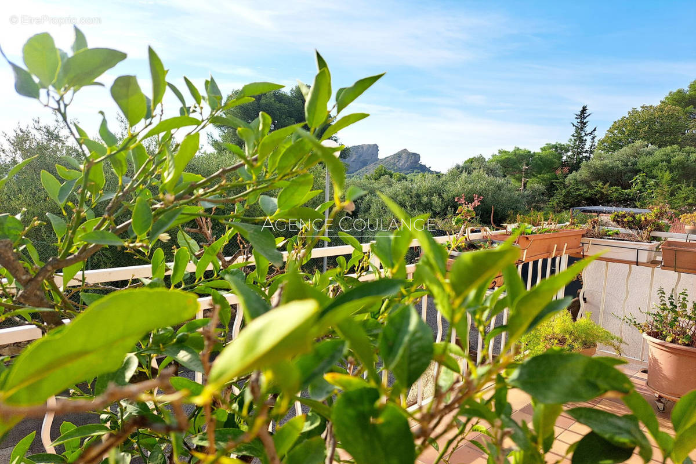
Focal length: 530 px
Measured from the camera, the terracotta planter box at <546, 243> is 3.9 m away.
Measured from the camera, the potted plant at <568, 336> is 3.3 m away.
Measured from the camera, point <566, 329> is 3.3 m away.
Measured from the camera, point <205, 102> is 1.3 m away.
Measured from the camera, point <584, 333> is 3.3 m away.
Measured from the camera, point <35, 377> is 0.9 m away.
